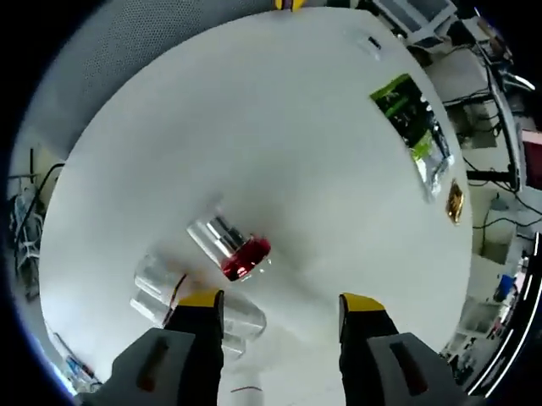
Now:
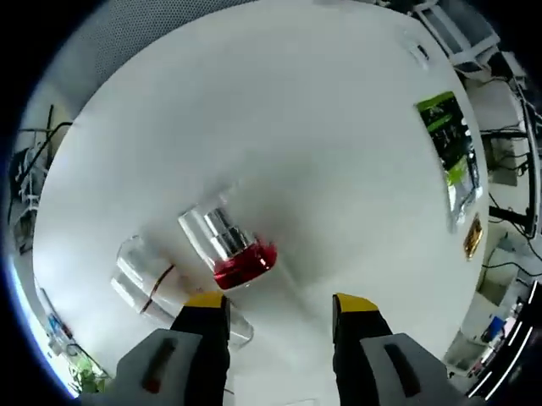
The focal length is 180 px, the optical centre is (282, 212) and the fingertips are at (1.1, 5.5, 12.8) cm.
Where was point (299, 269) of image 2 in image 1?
[294, 255]
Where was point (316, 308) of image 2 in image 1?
[316, 288]
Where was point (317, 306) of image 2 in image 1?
[316, 287]
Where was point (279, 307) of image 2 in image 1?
[282, 292]
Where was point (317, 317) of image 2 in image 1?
[319, 297]
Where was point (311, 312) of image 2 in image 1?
[313, 293]
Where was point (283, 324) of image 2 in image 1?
[290, 308]
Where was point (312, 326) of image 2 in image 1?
[316, 307]
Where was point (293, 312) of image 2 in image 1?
[297, 295]
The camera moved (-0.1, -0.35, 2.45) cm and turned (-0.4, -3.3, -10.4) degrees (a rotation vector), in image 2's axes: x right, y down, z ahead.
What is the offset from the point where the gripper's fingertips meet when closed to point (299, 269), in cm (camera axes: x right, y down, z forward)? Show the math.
Match in image 1: (294, 255)
Lens distortion: small
Without the rotation = (294, 255) rotated by (0.4, 3.3, 10.4) degrees = (296, 256)
Shift in y = 256 − 269 = -13 px
Pixels from centre = 256 − 212 = 44 px
Depth = (focal length × move down − pixels from centre × move ahead) ÷ shift = (180 × (-0.35) − 44 × 2.45) ÷ (-13) = (-63 − 107.8) ÷ (-13) = -170.8 ÷ (-13) = 13.1 cm
Right of the camera ≈ 1.4 cm
Down from the camera ≈ 4.4 cm
From the fingertips = (right, down, depth) − fingertips = (1.4, 4.4, 13.1) − (1.1, 5.5, 12.8) = (0.3, -1.1, 0.3) cm
Is that point where the fingertips would close? maybe
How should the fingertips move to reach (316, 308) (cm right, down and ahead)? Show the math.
Match in image 1: (316, 288)
Lens distortion: too large to triangulate
Depth by eye ≈ 13.8 cm
Right of the camera ≈ 3.0 cm
Down from the camera ≈ 8.4 cm
From the fingertips = (right, down, depth) − fingertips = (3.0, 8.4, 13.8) − (1.1, 5.5, 12.8) = (1.9, 2.9, 1.0) cm
Is that point where the fingertips would close? no
